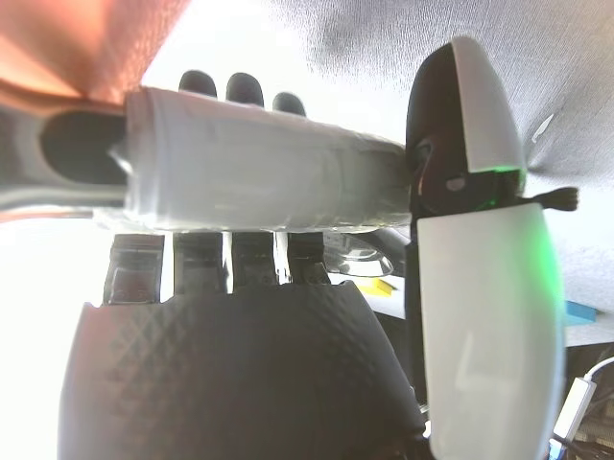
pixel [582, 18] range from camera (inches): 3.8
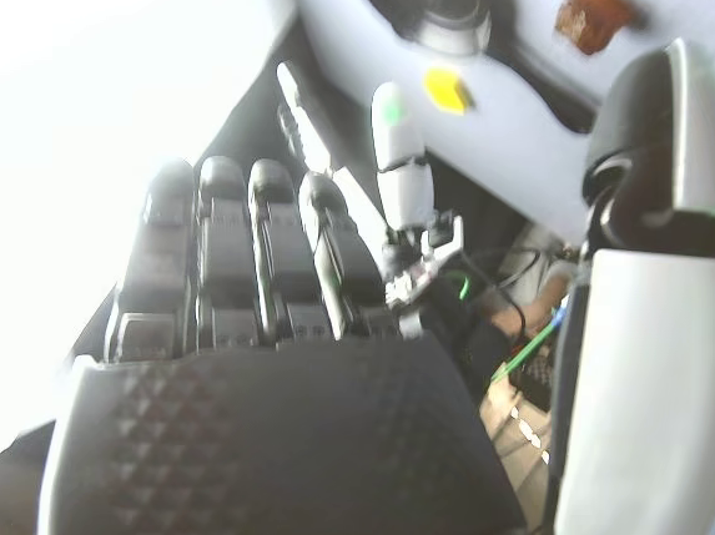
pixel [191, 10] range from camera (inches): 20.0
